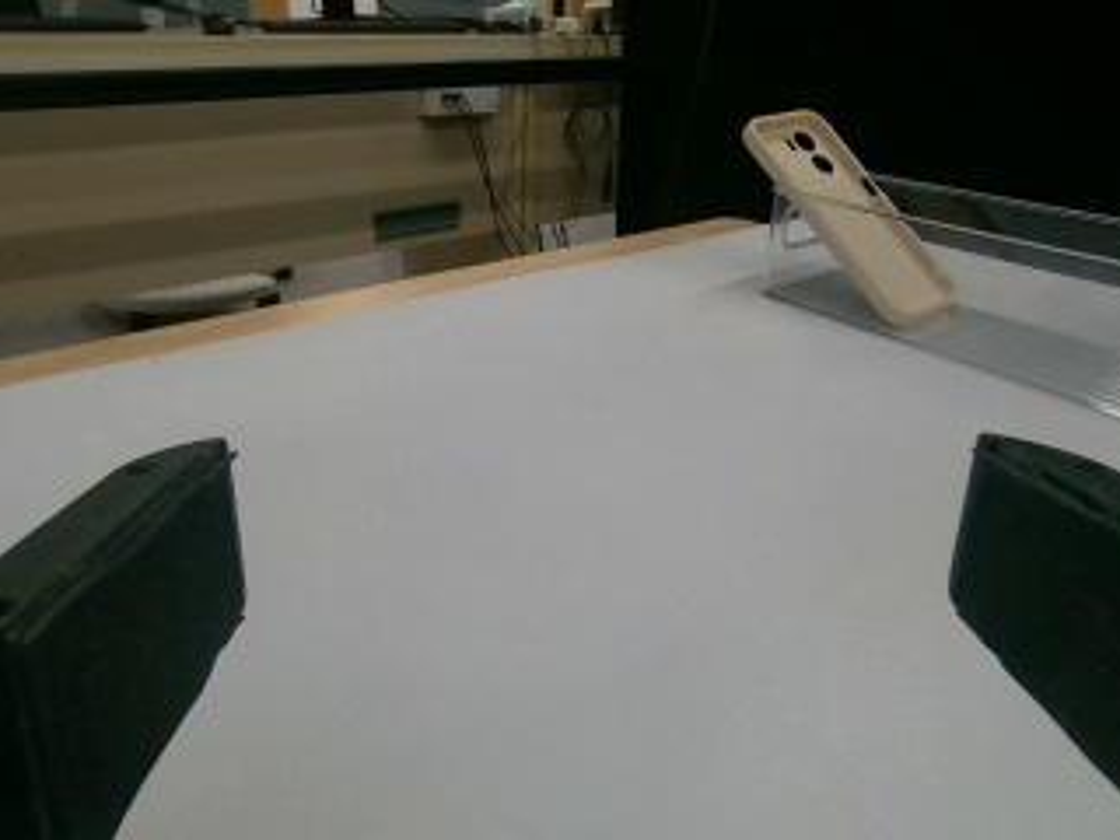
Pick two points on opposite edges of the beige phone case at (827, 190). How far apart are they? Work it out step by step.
True span ≈ 17.5 cm
Edge pixels: (766, 116), (934, 318)
Span in pixels = sqrt((934 - 766)^2 + (318 - 116)^2) = 263 px
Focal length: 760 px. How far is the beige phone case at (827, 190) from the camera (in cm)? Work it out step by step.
Depth = focal length * true span / span in pixels = 760 * 17.5 / 263 = 50.6 cm
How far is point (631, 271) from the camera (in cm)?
56.7
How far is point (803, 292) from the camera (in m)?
0.514
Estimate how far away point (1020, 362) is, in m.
0.418
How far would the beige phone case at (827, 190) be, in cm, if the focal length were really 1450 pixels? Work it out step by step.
Depth = focal length * true span / span in pixels = 1450 * 17.5 / 263 = 96.5 cm
